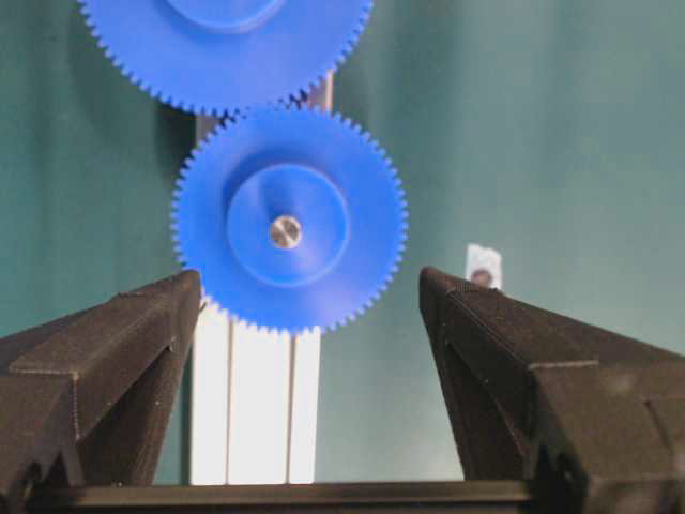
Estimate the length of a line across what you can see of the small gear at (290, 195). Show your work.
Real span ≈ 9.7 cm
Endpoints: (290, 110), (290, 331)
Span in pixels = 331 − 110 = 221 px
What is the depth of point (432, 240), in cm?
35.5
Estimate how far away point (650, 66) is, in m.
0.338
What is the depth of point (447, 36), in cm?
33.6
